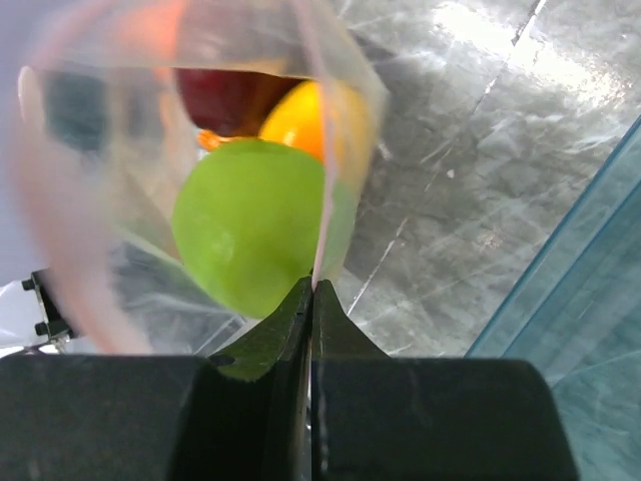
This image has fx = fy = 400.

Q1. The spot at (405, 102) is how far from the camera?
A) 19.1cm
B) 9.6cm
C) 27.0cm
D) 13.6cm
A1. C) 27.0cm

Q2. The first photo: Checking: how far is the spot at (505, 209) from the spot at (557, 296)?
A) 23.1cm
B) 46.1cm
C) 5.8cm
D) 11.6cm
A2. C) 5.8cm

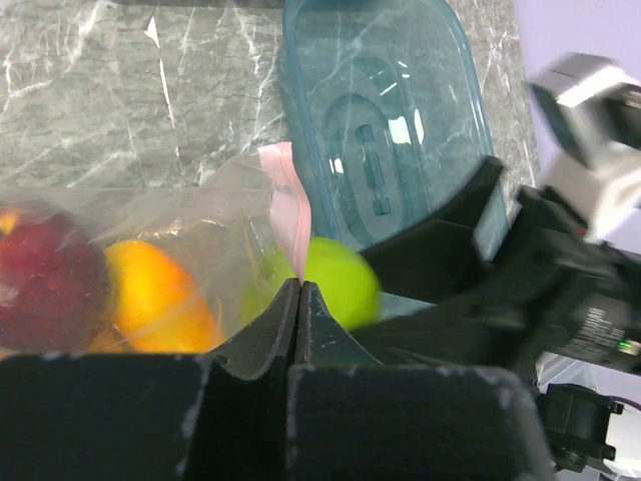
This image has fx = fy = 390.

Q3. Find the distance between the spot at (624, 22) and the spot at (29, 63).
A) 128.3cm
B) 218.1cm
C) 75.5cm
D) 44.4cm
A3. C) 75.5cm

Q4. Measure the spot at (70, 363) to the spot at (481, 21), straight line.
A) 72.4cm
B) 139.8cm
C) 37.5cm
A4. A) 72.4cm

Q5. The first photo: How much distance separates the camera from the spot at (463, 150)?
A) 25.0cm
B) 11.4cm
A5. A) 25.0cm

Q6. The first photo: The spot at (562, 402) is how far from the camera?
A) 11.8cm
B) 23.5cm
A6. B) 23.5cm

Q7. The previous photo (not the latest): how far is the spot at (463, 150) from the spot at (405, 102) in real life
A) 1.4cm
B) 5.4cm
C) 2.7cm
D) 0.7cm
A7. B) 5.4cm

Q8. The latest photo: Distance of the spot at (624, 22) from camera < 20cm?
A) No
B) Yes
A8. A) No

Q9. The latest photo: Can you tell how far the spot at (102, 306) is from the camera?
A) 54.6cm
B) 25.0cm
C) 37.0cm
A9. B) 25.0cm

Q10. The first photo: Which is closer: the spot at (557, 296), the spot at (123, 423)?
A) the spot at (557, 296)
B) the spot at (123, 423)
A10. B) the spot at (123, 423)

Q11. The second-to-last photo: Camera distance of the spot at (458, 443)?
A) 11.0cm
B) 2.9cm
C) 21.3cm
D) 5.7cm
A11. B) 2.9cm

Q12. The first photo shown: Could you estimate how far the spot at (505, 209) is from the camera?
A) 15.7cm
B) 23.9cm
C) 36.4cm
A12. B) 23.9cm

